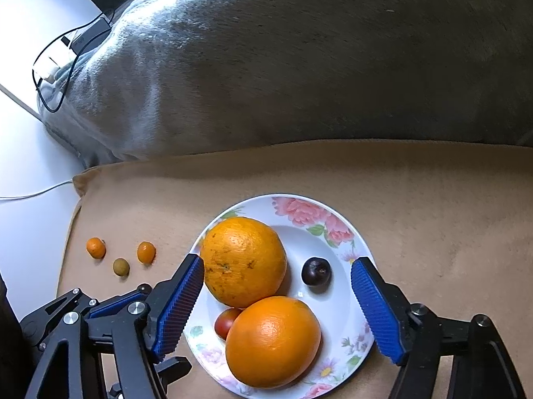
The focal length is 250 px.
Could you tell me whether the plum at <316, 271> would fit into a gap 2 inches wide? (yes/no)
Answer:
Yes.
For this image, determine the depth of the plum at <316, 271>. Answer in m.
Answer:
0.182 metres.
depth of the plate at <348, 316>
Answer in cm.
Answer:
16.3 centimetres.
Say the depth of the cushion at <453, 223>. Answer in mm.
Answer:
168 millimetres.
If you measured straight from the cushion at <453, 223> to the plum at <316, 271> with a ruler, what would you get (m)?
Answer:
0.126 metres.
